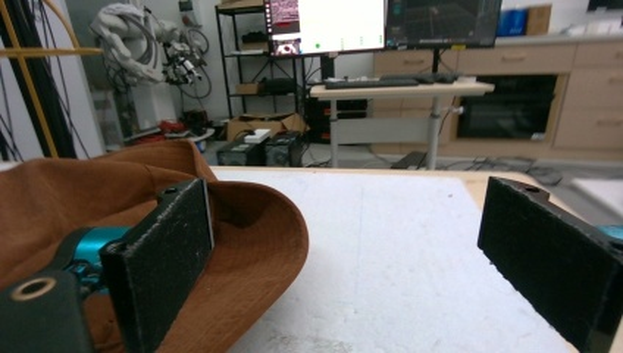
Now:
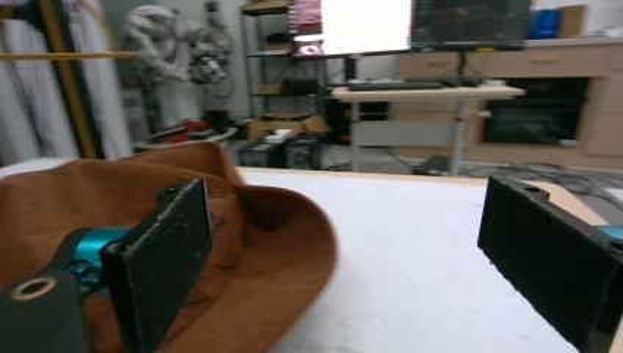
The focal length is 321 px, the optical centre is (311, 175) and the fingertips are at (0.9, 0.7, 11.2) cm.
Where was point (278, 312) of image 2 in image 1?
[248, 305]
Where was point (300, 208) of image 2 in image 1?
[273, 203]
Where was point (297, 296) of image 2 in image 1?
[268, 288]
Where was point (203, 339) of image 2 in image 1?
[174, 335]
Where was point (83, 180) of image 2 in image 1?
[39, 178]
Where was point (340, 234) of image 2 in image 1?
[312, 227]
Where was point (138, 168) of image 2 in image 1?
[103, 166]
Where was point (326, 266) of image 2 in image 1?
[298, 258]
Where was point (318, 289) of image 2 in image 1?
[289, 281]
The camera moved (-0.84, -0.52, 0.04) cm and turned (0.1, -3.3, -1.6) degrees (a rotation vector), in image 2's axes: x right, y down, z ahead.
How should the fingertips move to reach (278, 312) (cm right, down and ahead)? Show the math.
In image 1: (248, 305)
Lens distortion: small
With the camera's turn undone = (248, 305) rotated by (-0.1, 3.3, 1.6) degrees = (263, 303)
Disparity in x = 263 − 278 = -15 px
Pixels from centre = 263 − 311 = -48 px
Depth = (focal length × move right − pixels from centre × move ahead) ÷ disparity = (321 × (-0.84) − (-48) × 0.04) ÷ (-15) = (-269.64 − (-1.92)) ÷ (-15) = -267.72 ÷ (-15) = 17.8 cm
Right of the camera = (x − centre x) × depth ÷ focal length = (278 − 311) × 17.8 ÷ 321 = -1.8 cm
Down from the camera = (y − centre y) × depth ÷ focal length = (312 − 175) × 17.8 ÷ 321 = 7.6 cm
From the fingertips = (right, down, depth) − fingertips = (-1.8, 7.6, 17.8) − (0.9, 0.7, 11.2) = (-2.7, 6.9, 6.6) cm
Is that point where the fingertips would close? no
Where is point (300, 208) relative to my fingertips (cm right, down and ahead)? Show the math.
In image 1: (273, 203)
Lens distortion: small
With the camera's turn undone = (273, 203) rotated by (-0.1, 3.3, 1.6) degrees = (291, 203)
Disparity in x = 291 − 300 = -9 px, too small to triangulate
Depth by eye ≈ 26.3 cm
Right of the camera = (x − centre x) × depth ÷ focal length = (300 − 311) × 26.3 ÷ 321 = -0.9 cm
Down from the camera = (y − centre y) × depth ÷ focal length = (208 − 175) × 26.3 ÷ 321 = 2.7 cm
From the fingertips = (right, down, depth) − fingertips = (-0.9, 2.7, 26.3) − (0.9, 0.7, 11.2) = (-1.8, 2.0, 15.1) cm
Is that point where the fingertips would close? no
